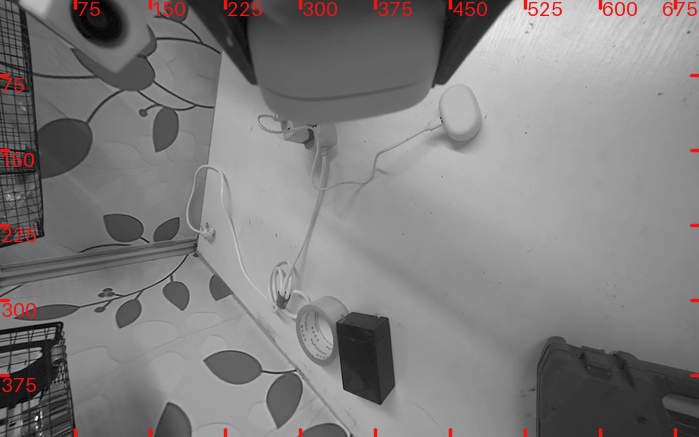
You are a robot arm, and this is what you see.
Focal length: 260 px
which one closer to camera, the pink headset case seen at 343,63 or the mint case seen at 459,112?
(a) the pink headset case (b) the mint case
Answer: (a)
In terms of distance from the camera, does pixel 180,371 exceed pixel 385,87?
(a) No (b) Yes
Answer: (b)
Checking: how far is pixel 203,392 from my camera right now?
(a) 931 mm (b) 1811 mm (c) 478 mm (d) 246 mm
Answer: (c)
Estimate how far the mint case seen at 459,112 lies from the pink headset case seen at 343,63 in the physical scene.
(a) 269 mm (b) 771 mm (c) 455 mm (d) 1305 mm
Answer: (a)
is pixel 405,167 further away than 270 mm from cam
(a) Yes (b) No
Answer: (a)
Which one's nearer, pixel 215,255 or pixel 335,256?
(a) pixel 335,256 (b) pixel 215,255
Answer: (a)
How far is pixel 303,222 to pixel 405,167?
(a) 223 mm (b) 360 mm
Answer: (a)
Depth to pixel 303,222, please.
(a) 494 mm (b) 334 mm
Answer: (a)
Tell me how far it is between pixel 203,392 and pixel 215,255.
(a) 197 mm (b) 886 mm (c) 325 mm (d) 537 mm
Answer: (c)
